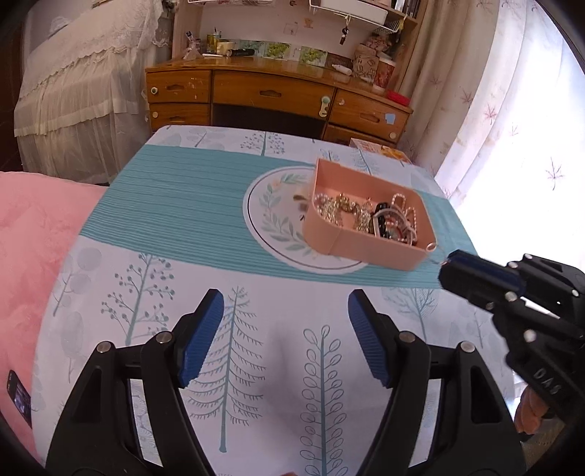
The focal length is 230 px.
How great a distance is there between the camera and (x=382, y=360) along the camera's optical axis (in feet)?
0.22

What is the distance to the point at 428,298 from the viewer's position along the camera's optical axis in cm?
23.9

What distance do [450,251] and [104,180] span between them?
156.7 cm

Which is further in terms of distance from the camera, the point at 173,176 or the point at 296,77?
the point at 296,77

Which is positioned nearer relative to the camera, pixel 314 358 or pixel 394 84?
pixel 314 358

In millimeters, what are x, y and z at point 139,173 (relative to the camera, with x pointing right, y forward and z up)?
(-238, 300, 92)

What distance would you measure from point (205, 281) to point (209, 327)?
129 millimetres

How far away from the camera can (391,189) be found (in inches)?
12.53

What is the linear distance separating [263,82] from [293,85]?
0.391 feet

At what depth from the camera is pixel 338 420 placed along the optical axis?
0.460 feet

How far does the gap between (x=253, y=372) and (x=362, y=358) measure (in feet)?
0.34

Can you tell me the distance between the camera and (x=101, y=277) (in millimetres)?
182

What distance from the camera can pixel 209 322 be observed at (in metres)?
0.09

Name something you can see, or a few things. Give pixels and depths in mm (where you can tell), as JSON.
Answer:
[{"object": "round white plate", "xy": [270, 216], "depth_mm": 286}, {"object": "table", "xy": [183, 204], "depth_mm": 273}, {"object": "wooden desk", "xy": [274, 92], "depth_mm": 761}, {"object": "ring", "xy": [431, 247]}, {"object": "pink rectangular box", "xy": [369, 241], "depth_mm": 232}, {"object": "pink blanket", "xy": [33, 256]}]

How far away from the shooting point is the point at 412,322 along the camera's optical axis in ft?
0.70

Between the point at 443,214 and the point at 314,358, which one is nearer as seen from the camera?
the point at 314,358

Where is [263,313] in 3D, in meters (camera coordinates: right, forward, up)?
(-0.022, 0.201, -0.079)

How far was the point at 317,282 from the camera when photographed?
0.766ft
